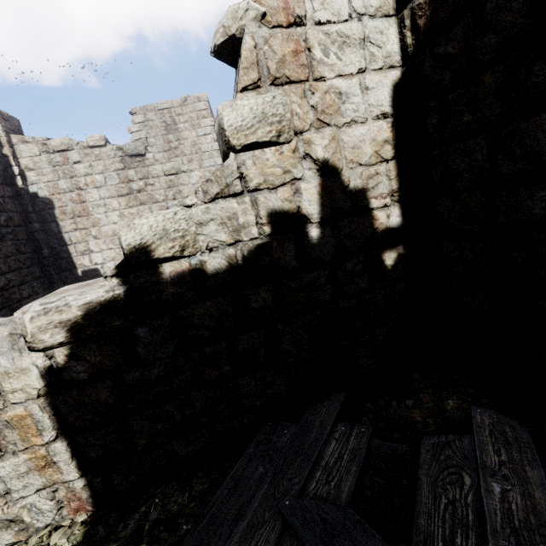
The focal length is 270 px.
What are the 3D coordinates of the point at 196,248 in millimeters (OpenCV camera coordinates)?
(-755, -240, 2699)

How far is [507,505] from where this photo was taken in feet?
5.70

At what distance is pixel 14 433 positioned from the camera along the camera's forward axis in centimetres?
257

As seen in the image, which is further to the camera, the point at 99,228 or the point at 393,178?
the point at 99,228

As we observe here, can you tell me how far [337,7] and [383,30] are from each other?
55 centimetres

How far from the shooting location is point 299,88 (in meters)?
2.75

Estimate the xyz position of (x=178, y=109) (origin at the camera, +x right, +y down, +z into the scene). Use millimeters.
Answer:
(-5145, -8916, 14898)

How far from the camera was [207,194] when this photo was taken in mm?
2684

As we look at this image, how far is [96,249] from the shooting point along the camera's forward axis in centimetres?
1077

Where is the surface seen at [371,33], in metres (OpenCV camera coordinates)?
(1.03, -2.49, 2.85)

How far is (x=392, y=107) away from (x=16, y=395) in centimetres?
476

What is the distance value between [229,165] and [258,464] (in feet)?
9.56

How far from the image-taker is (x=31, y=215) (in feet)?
32.6

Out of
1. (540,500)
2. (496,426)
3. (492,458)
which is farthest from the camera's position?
(496,426)

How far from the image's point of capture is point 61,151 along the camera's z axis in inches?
397

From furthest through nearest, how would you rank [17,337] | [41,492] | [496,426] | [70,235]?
[70,235]
[41,492]
[17,337]
[496,426]

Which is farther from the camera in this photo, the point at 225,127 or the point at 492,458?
the point at 225,127

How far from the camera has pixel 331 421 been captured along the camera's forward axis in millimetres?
2857

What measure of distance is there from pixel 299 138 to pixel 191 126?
48.5 ft

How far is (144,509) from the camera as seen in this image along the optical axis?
273cm

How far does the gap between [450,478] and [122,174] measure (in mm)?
12390

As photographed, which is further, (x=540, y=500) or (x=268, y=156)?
(x=268, y=156)

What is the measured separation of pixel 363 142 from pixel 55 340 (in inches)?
144
